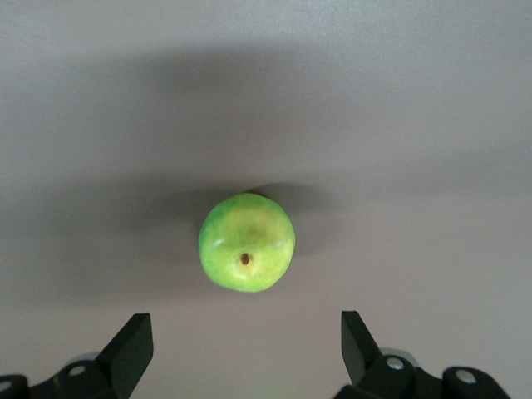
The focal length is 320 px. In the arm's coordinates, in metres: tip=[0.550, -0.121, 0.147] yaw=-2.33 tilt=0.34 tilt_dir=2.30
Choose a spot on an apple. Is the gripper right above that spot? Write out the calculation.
Apple: at (246, 242)
Going straight down, the gripper lands at: (256, 218)
Offset right in the picture ≈ -0.008 m
Offset up in the picture ≈ -0.016 m
Picture right, in the arm's axes = (cos(yaw), sin(yaw)) = (cos(-2.33), sin(-2.33)) = (-0.688, -0.725)
Picture up, in the arm's axes = (-sin(yaw), cos(yaw)) = (0.725, -0.688)
Move = offset right · picture right + offset up · picture up = -0.008 · (-0.688, -0.725) + (-0.016) · (0.725, -0.688) = (-0.006, 0.017) m
Target = tip + move = (0.550, -0.121) + (-0.006, 0.017) = (0.544, -0.104) m
Length of the move = √((-0.006)² + 0.017²) = 0.018 m
Lined up (within 0.02 m)? 0.018 < 0.02, so yes
